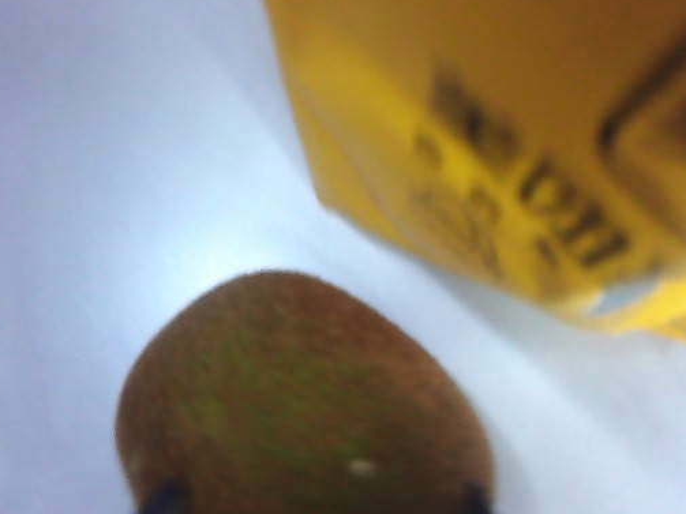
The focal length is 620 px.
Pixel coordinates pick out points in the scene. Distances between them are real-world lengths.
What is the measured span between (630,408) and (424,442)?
0.059m

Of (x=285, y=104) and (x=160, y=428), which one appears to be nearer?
(x=160, y=428)

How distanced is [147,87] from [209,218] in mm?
39

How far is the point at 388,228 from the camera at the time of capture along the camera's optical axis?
0.449ft

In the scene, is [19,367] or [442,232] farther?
[19,367]

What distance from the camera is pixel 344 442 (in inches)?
4.14

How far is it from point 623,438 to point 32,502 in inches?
5.26

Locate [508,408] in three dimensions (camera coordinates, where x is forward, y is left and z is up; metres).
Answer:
(0.141, -0.038, -0.035)

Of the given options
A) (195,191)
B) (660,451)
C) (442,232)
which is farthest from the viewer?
(195,191)

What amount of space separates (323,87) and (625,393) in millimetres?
107

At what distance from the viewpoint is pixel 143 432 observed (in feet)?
0.347

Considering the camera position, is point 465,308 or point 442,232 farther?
point 465,308

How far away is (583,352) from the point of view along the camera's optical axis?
0.142 m

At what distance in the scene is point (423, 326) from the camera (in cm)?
14.6

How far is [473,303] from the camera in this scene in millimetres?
146

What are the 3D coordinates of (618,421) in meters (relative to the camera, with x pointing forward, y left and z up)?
(0.138, -0.062, -0.037)

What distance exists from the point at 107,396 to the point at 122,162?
57mm

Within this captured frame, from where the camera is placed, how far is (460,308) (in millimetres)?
146

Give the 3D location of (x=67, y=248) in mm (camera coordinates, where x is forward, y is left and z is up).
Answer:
(156, 67, 2)

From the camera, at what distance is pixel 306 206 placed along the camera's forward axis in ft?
0.505

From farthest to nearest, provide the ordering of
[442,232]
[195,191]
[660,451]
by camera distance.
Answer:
[195,191] → [660,451] → [442,232]

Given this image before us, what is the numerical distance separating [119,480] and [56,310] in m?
0.043

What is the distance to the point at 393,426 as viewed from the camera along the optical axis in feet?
0.355
